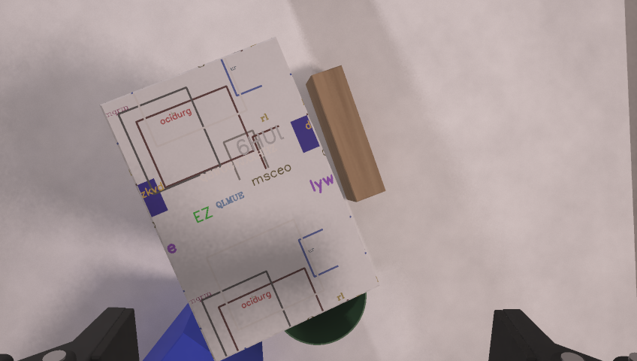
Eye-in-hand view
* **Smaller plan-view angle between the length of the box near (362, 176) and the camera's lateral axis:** 70 degrees
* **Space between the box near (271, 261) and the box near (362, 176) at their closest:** 42mm
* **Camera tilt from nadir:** 8 degrees
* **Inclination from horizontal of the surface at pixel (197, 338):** 89 degrees
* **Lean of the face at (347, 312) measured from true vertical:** 2 degrees
